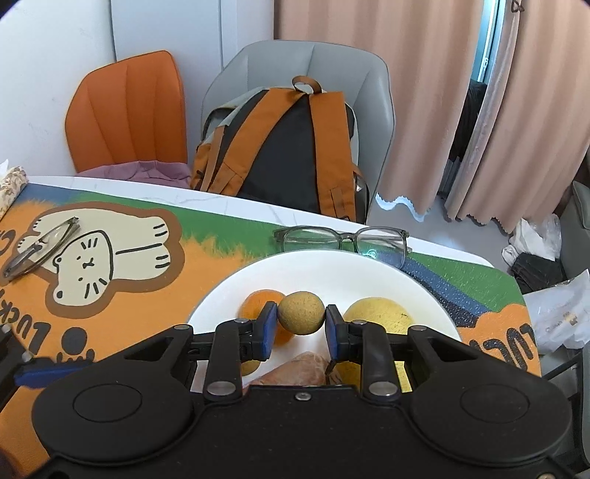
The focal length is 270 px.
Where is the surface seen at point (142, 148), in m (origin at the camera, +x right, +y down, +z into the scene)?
(-0.566, -0.336, 0.811)

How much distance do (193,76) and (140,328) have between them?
864 mm

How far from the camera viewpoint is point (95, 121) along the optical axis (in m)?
0.687

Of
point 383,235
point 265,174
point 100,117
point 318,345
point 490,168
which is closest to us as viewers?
point 318,345

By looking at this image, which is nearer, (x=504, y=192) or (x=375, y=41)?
(x=375, y=41)

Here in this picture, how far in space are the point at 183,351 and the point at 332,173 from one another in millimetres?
455

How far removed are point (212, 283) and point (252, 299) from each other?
0.076m

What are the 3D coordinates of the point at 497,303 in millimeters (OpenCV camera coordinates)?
(213, 66, 239)

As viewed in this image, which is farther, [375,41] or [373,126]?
[375,41]

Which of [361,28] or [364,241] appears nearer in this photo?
[364,241]

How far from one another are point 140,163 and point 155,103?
234 mm

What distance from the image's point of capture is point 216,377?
6.0 centimetres

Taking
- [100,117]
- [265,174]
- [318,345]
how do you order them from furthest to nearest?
[100,117] → [265,174] → [318,345]

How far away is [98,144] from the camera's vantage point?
73.1 centimetres

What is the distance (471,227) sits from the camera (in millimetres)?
1433

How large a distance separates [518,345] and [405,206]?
4.501 feet

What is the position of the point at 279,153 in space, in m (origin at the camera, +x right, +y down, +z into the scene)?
(-0.044, -0.172, 0.503)

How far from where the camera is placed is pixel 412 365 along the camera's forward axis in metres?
0.078

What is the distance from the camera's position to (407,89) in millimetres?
1043

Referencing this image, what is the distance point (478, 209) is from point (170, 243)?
5.392ft

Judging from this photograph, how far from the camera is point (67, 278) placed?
9.14 inches

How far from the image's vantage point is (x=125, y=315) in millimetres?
213

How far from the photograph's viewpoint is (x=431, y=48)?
2.846 feet
